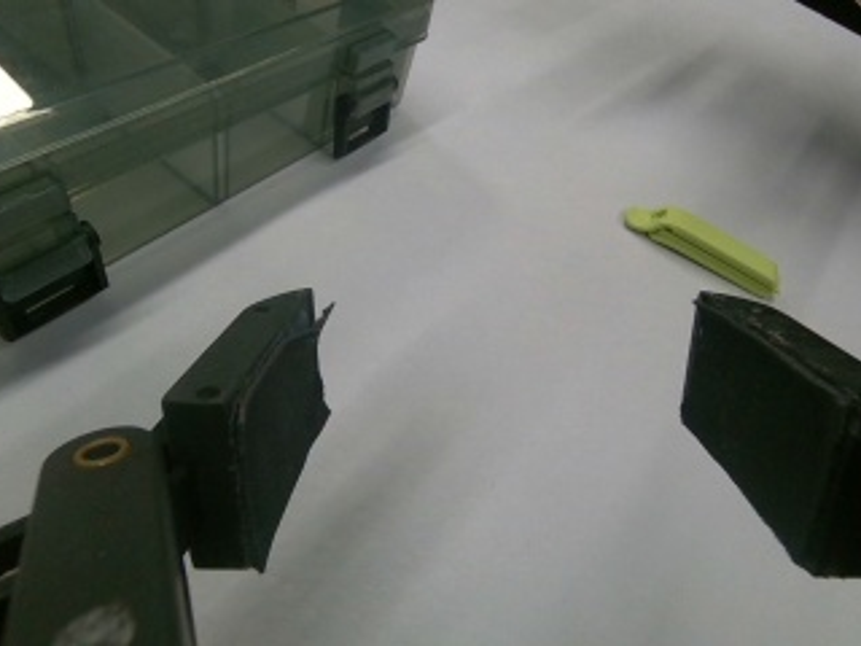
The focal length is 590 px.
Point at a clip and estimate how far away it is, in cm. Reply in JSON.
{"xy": [706, 248], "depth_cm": 23.3}
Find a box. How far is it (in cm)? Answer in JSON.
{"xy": [76, 149], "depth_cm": 13.1}
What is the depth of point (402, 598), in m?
0.136
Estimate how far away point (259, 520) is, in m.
0.076
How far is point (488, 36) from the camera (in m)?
0.303
